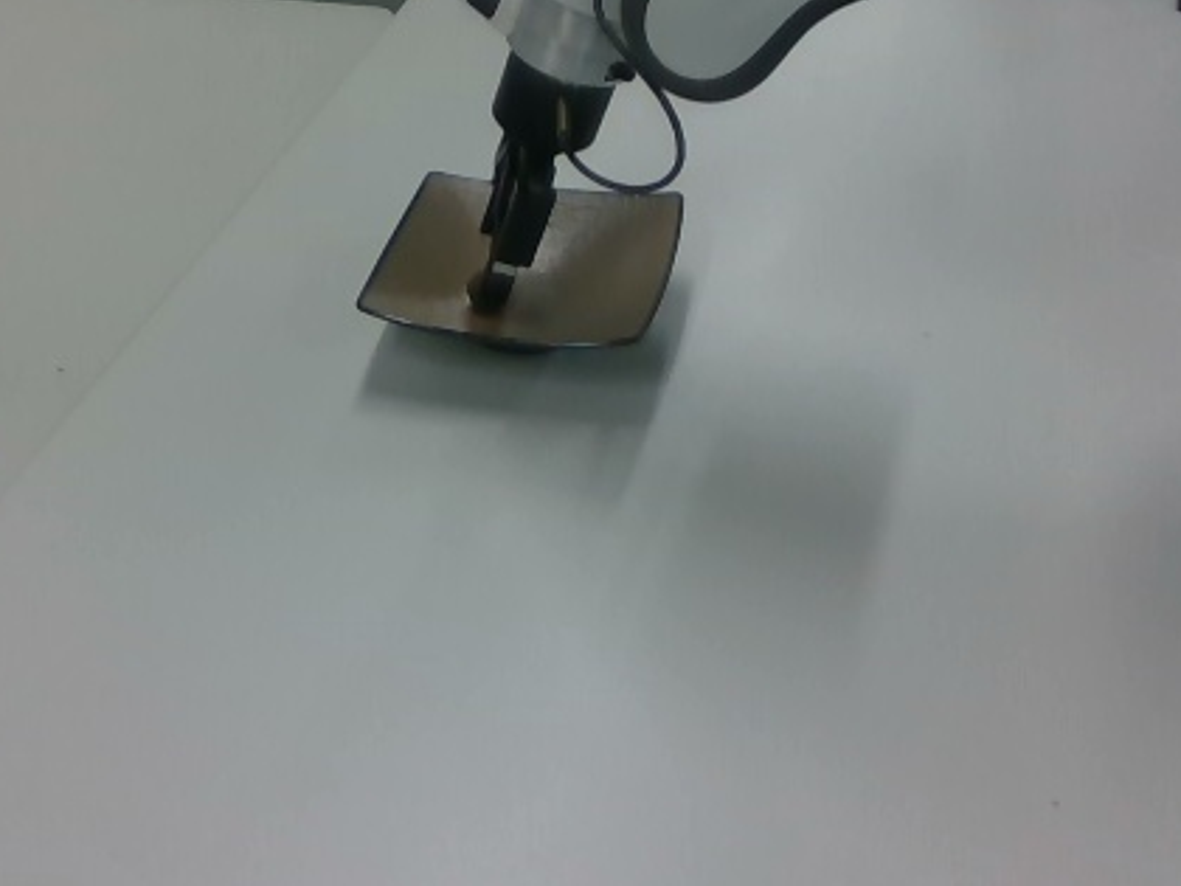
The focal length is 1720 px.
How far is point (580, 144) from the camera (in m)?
1.145
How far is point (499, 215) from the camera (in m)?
1.171
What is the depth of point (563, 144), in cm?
113.9
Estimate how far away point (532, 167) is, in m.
1.149
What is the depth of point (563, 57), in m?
1.094
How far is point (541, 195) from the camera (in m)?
1.128
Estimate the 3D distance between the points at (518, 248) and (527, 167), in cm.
5.6
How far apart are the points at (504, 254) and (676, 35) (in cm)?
23.3
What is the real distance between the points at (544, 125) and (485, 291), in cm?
12.8
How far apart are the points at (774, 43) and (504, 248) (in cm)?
25.8
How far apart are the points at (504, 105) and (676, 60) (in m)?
0.188
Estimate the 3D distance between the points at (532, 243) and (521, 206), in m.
0.029
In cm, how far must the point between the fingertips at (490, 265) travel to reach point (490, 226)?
4.0
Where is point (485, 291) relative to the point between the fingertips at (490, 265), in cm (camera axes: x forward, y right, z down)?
-4.7, -0.7, 2.1
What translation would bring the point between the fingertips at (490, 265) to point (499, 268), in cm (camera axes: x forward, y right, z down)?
-5.9, 0.1, 0.6
